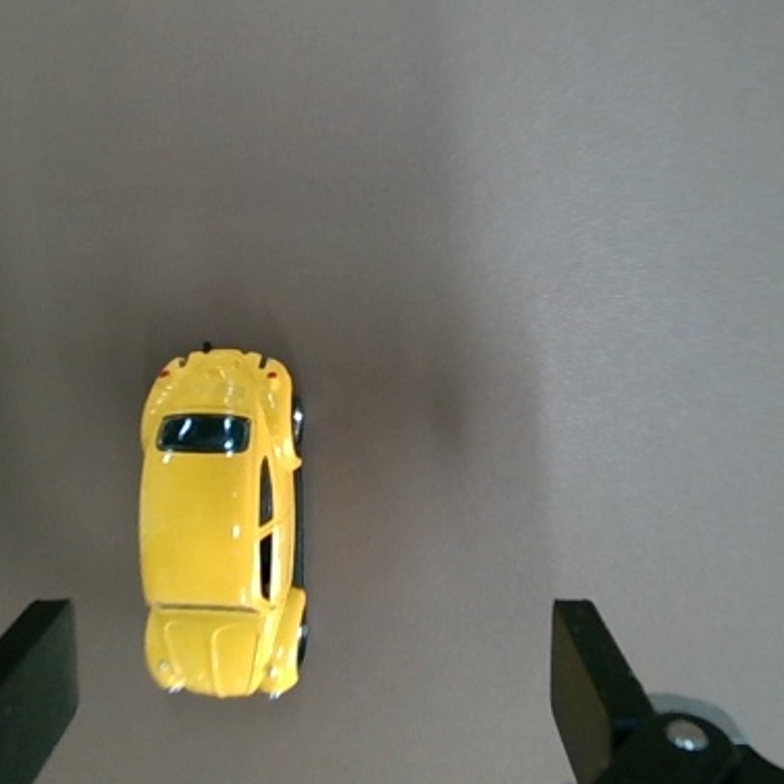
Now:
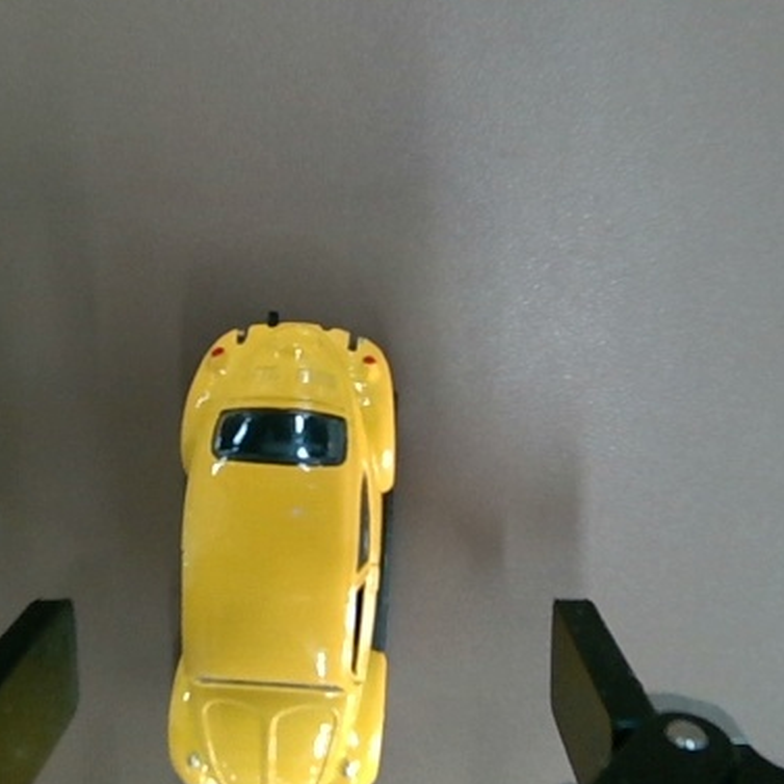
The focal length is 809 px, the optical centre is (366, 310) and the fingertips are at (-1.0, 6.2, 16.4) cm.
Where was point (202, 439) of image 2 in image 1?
[151, 438]
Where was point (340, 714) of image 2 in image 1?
[261, 631]
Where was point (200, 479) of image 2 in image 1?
[150, 466]
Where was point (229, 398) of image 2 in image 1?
[171, 407]
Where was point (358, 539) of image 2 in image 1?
[259, 504]
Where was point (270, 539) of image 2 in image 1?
[199, 506]
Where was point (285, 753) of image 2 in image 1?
[224, 661]
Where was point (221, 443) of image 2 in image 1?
[163, 440]
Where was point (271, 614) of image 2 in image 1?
[205, 559]
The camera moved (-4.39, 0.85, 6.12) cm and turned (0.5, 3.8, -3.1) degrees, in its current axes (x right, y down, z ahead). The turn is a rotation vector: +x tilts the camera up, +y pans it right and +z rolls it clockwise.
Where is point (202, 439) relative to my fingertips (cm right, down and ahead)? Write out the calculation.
In image 1: (151, 438)
Lens distortion: small
Corrected for the turn = (151, 438) rotated by (-0.5, -3.8, 3.1) degrees = (85, 434)
Parallax in x = 85 − 202 = -117 px
Pixels from centre = 85 − 366 = -281 px
Depth = (focal length × move right − pixels from centre × move ahead) ÷ parallax = (809 × (-4.39) − (-281) × 6.12) ÷ (-117) = (-3551.51 − (-1719.72)) ÷ (-117) = -1831.79 ÷ (-117) = 15.7 cm
Right of the camera = (x − centre x) × depth ÷ focal length = (202 − 366) × 15.7 ÷ 809 = -3.2 cm
Down from the camera = (y − centre y) × depth ÷ focal length = (439 − 310) × 15.7 ÷ 809 = 2.5 cm
Offset = (right, down, depth) − fingertips = (-3.2, 2.5, 15.7) − (-1.0, 6.2, 16.4) = (-2.2, -3.7, -0.7) cm
Would the fingertips close on that exact spot? no
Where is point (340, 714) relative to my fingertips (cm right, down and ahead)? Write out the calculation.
In image 1: (261, 631)
Lens distortion: small
Corrected for the turn = (261, 631) rotated by (-0.5, -3.8, 3.1) degrees = (188, 635)
Parallax in x = 188 − 340 = -152 px
Pixels from centre = 188 − 366 = -178 px
Depth = (focal length × move right − pixels from centre × move ahead) ÷ parallax = (809 × (-4.39) − (-178) × 6.12) ÷ (-152) = (-3551.51 − (-1089.36)) ÷ (-152) = -2462.15 ÷ (-152) = 16.2 cm
Right of the camera = (x − centre x) × depth ÷ focal length = (340 − 366) × 16.2 ÷ 809 = -0.5 cm
Down from the camera = (y − centre y) × depth ÷ focal length = (714 − 310) × 16.2 ÷ 809 = 8.1 cm
Offset = (right, down, depth) − fingertips = (-0.5, 8.1, 16.2) − (-1.0, 6.2, 16.4) = (0.5, 1.9, -0.2) cm
Would the fingertips close on that exact spot? no
